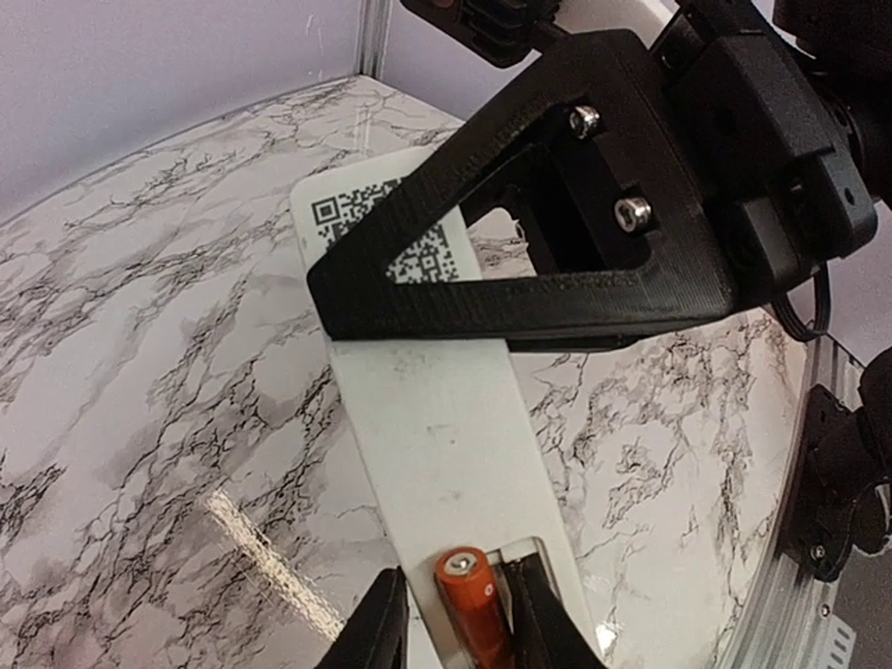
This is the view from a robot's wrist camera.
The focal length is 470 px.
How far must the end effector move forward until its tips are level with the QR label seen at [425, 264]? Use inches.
1.1 in.
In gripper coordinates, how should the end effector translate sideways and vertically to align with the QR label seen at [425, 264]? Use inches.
It's 0.3 in to the left and 2.5 in up in the gripper's frame.
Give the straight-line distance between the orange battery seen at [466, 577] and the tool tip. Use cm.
1.5 cm from the fingertips.
